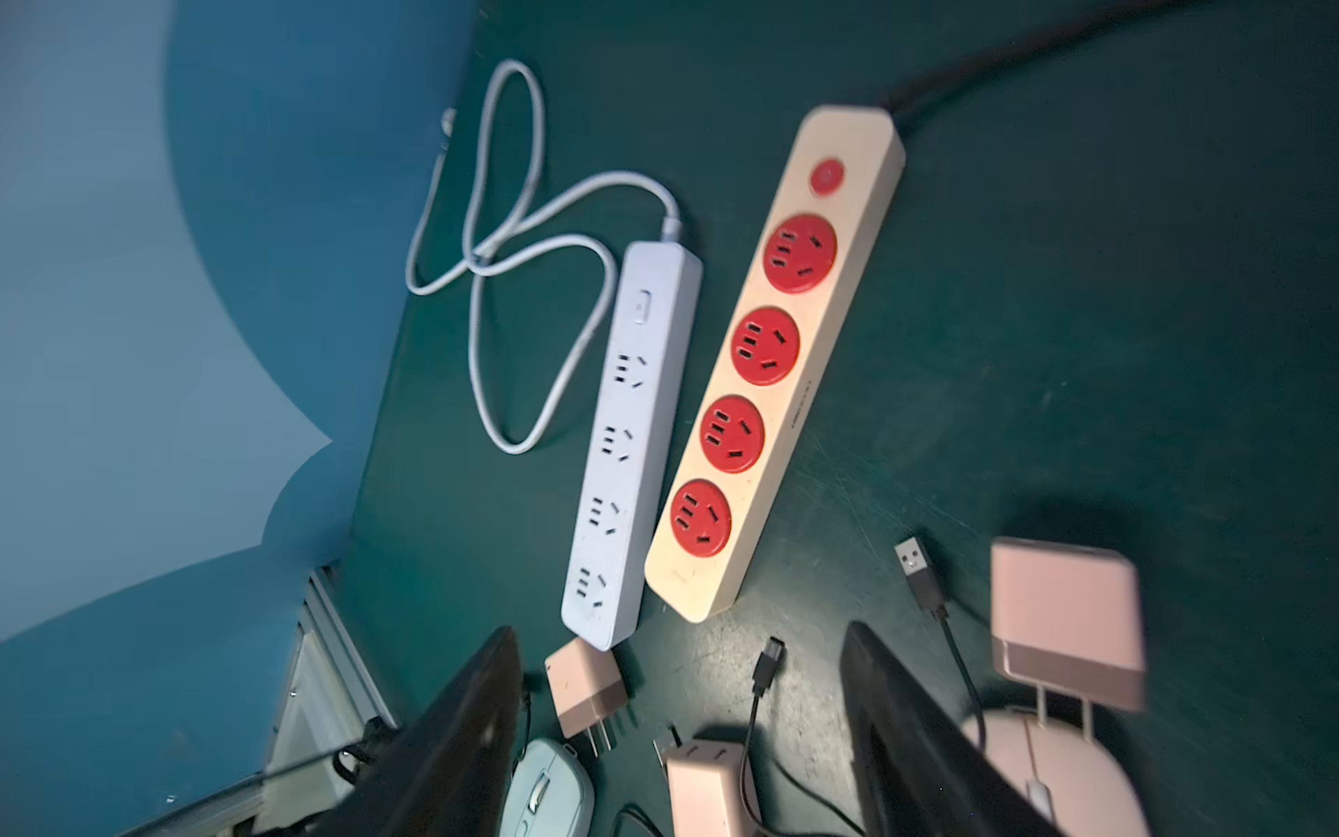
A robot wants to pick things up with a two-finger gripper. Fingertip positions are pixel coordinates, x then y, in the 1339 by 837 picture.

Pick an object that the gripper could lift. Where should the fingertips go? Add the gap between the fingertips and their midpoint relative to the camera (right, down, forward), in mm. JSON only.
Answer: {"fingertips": [[960, 586], [1179, 624]], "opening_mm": 63, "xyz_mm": [147, 72, 177]}

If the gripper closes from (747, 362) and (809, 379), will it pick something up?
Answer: No

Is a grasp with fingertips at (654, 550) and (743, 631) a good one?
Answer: No

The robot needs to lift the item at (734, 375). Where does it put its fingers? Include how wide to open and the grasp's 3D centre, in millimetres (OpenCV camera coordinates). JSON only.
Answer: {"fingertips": [[712, 344], [856, 402]], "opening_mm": 87, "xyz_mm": [58, -14, 249]}

